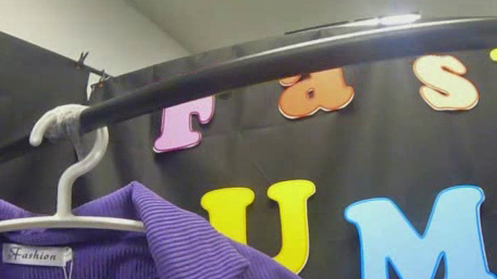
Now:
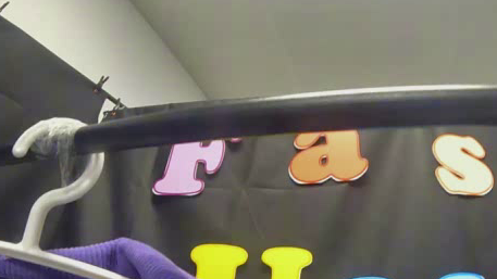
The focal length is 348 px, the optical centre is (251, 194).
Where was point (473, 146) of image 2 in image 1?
[453, 63]
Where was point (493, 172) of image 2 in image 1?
[476, 86]
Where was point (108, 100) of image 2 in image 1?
[92, 73]
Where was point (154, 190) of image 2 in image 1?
[155, 148]
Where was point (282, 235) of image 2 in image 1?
[282, 169]
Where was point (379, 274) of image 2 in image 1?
[379, 195]
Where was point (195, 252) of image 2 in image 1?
[204, 199]
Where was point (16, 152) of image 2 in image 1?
[33, 142]
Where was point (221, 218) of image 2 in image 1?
[222, 163]
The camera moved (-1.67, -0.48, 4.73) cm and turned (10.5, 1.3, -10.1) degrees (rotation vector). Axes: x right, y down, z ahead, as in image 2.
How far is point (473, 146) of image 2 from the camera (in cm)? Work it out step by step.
Same point in image 1: (453, 63)
Lens distortion: too large to triangulate
Depth by eye ≈ 87.4 cm
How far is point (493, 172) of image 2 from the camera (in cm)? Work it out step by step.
Same point in image 1: (476, 86)
Lens distortion: too large to triangulate
Depth by eye ≈ 80.0 cm
